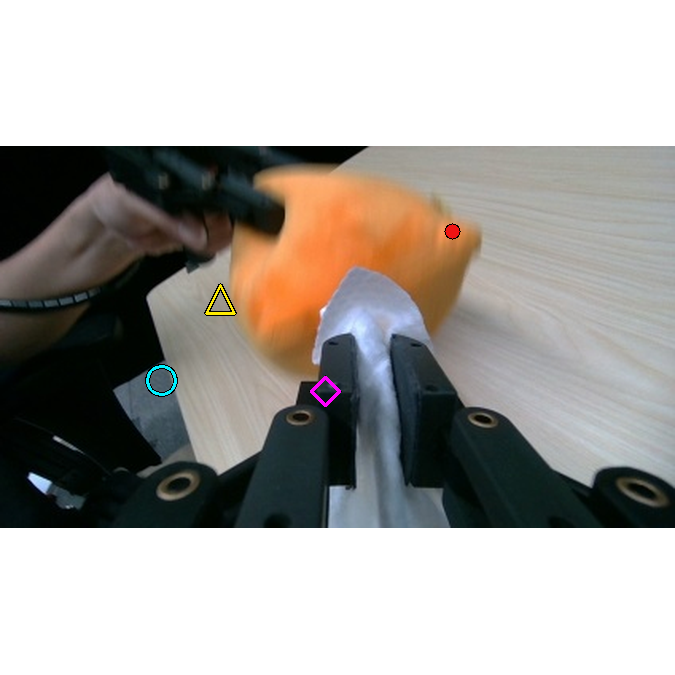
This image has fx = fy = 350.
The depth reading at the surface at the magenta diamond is 72 mm.
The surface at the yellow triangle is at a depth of 435 mm.
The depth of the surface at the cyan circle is 1593 mm.
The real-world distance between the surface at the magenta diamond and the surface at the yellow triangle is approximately 395 mm.
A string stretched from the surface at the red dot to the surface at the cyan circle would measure 1694 mm.
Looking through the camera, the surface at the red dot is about 157 mm away.
